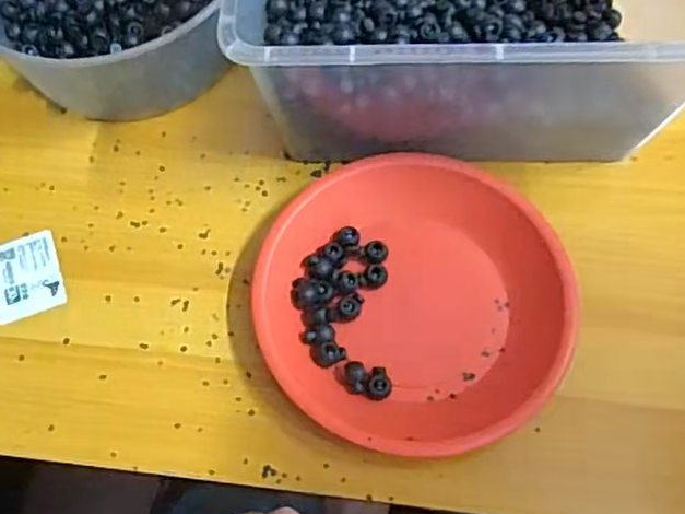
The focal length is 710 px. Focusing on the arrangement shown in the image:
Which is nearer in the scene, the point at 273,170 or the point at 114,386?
the point at 114,386

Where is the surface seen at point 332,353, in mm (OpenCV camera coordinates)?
(-6, 61, 448)

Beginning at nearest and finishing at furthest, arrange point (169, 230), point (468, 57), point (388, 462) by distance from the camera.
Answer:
point (468, 57)
point (388, 462)
point (169, 230)

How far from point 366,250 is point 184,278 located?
126mm

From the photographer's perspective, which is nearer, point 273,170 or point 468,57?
point 468,57

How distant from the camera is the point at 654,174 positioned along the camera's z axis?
0.525 meters

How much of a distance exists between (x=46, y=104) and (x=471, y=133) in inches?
12.64

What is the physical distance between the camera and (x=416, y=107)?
0.450 metres

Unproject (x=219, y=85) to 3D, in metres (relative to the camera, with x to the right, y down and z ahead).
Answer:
(-0.094, -0.130, 0.535)

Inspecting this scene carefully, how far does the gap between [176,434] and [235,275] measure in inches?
4.42

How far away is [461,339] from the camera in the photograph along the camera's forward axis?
1.523ft

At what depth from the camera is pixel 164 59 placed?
0.519 metres

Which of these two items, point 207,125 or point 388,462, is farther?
point 207,125

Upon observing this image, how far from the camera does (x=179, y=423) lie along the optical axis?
1.444ft

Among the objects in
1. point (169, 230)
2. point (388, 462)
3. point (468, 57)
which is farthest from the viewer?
point (169, 230)

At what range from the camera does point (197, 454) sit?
17.08 inches

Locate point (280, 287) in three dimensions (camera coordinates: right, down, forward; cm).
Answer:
(-4.0, 1.9, 46.0)

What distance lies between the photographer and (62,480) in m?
0.964

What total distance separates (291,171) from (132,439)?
0.214 m

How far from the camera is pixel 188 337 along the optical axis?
1.522 ft

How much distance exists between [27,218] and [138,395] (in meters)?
0.161

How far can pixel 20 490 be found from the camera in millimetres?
916

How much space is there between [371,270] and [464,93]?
0.126 metres
